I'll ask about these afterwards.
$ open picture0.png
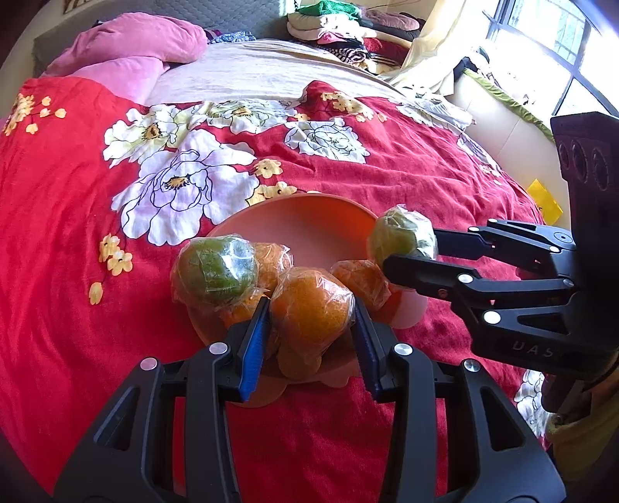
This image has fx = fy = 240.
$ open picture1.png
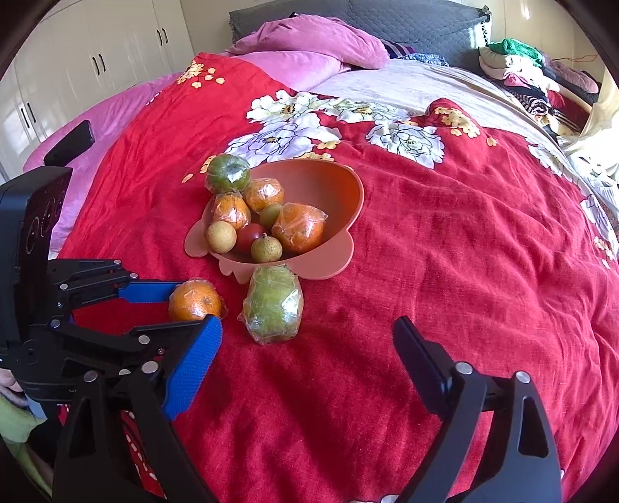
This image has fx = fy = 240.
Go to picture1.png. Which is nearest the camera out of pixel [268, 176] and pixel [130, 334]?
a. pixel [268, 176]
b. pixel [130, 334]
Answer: b. pixel [130, 334]
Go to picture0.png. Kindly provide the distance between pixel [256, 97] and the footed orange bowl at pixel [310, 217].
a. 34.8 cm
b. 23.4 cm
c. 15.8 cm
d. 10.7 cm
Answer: a. 34.8 cm
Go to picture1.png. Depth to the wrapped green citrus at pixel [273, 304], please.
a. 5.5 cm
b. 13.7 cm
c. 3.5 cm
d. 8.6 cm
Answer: b. 13.7 cm
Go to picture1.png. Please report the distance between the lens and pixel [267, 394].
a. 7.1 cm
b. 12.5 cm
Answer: b. 12.5 cm
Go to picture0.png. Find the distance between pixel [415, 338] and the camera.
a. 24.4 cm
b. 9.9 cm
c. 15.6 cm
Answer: c. 15.6 cm
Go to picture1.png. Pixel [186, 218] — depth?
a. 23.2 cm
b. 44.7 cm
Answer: a. 23.2 cm
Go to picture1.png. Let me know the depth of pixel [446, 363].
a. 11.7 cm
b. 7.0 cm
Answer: b. 7.0 cm
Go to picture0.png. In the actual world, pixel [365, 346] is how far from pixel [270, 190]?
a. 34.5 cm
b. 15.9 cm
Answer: b. 15.9 cm
